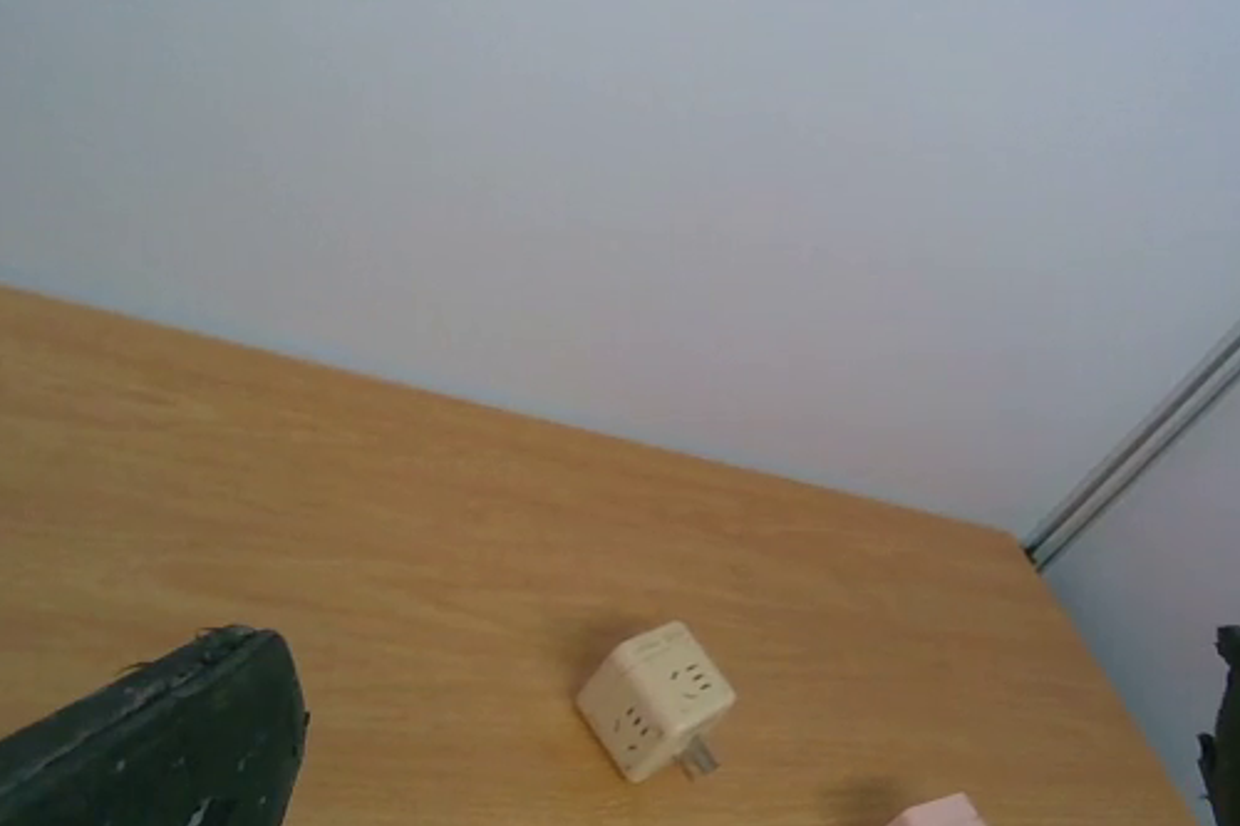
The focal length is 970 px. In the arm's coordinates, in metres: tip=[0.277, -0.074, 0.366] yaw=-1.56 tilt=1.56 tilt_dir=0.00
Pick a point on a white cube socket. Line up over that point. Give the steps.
White cube socket: pixel (658, 695)
Spot straight below the gripper: below the picture
Gap right in the picture: about 0.126 m
Gap up in the picture: about 0.299 m
Picture right, in the arm's axes = (cos(yaw), sin(yaw)) = (cos(-1.56), sin(-1.56)) = (0.011, -1.000)
Picture up, in the arm's axes = (-sin(yaw), cos(yaw)) = (1.000, 0.011)
Move = gap right * picture right + gap up * picture up = 0.126 * (0.011, -1.000) + 0.299 * (1.000, 0.011) = (0.300, -0.123) m
New position = tip + move = (0.277, -0.074) + (0.300, -0.123) = (0.577, -0.197) m
Length of the move = sqrt(0.300^2 + (-0.123)^2) = 0.324 m
Already lined up (within 0.02 m)? 0.324 >= 0.02, so no
